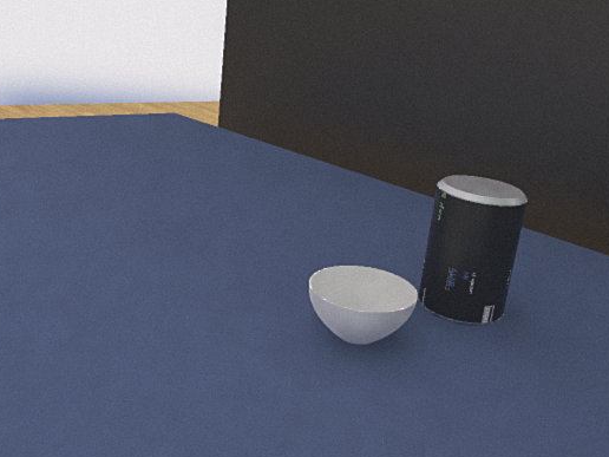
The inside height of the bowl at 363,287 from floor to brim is 0.031 meters.
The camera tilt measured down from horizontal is 19°.
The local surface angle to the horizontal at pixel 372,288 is 63°.
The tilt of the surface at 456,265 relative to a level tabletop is 90°.
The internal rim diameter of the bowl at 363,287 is 0.079 meters.
